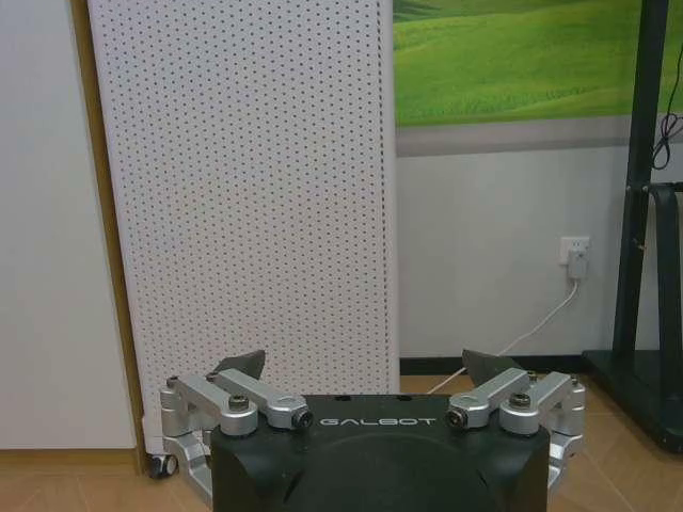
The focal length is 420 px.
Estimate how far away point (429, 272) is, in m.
1.29
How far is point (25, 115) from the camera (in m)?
0.77
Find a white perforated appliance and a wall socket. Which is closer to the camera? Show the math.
White perforated appliance: at (248, 109), depth ~ 75.4 cm
Wall socket: at (568, 242), depth ~ 123.7 cm
Depths: 75.4 < 123.7
Answer: white perforated appliance
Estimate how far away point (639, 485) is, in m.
0.84
